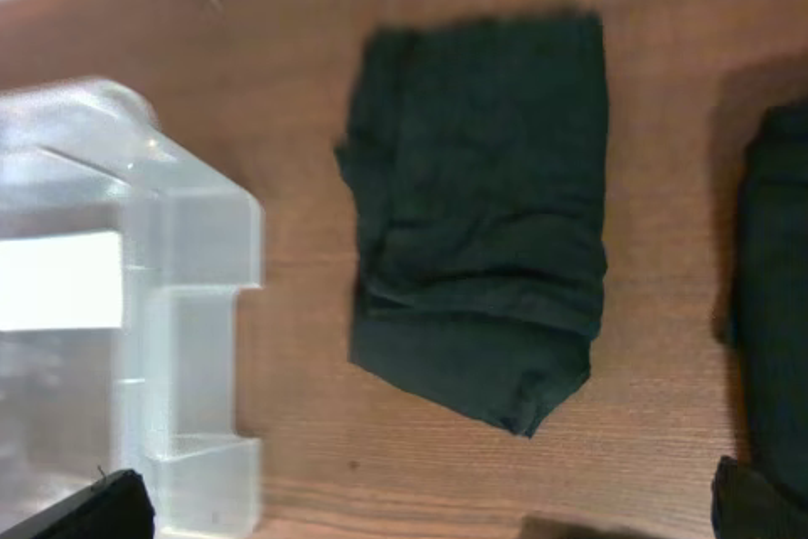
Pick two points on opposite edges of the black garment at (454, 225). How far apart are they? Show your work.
Actual size ≈ 14.6 cm
Edge pixels: (359, 225), (601, 225)
Size in the image = 601 - 359 = 242 px
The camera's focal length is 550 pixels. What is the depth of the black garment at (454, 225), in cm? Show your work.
Depth = focal length * actual size / size in the image = 550 * 14.6 / 242 = 33.2 cm
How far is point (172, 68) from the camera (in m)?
0.412
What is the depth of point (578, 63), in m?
0.311
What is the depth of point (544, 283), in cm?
30.3
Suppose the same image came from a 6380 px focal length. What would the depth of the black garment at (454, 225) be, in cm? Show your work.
Depth = focal length * actual size / size in the image = 6380 * 14.6 / 242 = 384.9 cm
